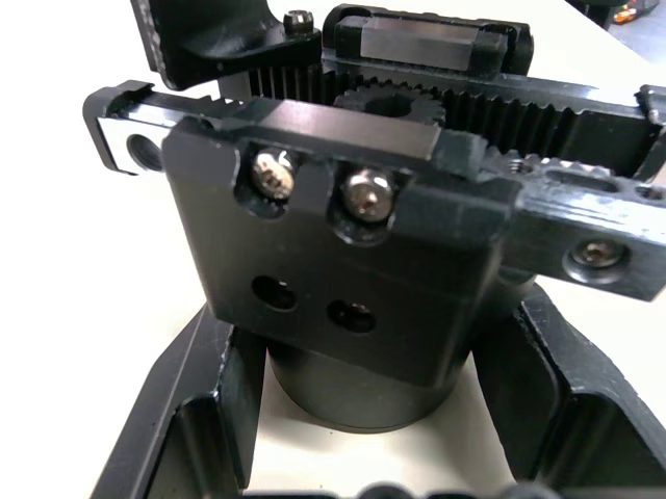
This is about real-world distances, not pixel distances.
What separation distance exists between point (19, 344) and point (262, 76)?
0.09 meters

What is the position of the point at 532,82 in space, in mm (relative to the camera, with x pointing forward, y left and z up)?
(63, -31, 25)

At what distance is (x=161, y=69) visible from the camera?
0.202 ft

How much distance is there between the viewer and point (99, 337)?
0.10 m

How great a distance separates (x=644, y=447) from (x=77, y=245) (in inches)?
5.30

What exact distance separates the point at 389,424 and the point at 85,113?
7.5 centimetres

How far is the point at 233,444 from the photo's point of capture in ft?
0.20

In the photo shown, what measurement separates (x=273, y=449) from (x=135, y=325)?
0.04 metres

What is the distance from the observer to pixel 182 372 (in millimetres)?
61

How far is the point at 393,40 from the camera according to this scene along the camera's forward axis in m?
0.07

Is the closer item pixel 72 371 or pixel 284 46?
pixel 284 46

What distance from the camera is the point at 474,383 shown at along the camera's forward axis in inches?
3.64

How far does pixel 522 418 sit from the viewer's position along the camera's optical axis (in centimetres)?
6.5

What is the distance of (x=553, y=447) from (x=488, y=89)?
0.06 m

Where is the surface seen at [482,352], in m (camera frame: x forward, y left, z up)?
(0.077, -0.028, -0.020)

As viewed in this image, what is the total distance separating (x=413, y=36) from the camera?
0.06m

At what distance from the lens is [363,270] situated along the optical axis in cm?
4.8

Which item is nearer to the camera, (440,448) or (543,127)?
(543,127)

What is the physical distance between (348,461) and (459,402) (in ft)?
0.09

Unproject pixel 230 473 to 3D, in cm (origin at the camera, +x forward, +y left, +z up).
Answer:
(6.4, 1.6, -3.6)
